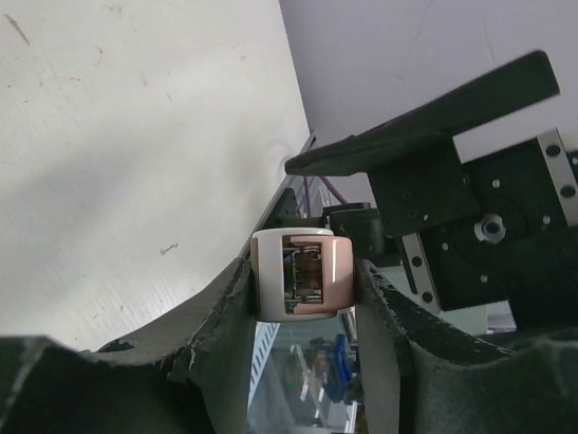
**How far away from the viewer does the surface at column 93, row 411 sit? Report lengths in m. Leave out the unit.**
0.043

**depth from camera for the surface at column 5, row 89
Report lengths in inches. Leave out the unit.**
8.1

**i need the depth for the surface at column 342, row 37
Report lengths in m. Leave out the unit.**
0.658

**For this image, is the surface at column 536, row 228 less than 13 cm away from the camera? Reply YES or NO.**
NO.

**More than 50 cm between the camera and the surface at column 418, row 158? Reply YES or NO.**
NO.

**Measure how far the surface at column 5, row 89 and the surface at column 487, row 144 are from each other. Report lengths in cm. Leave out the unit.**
66.7

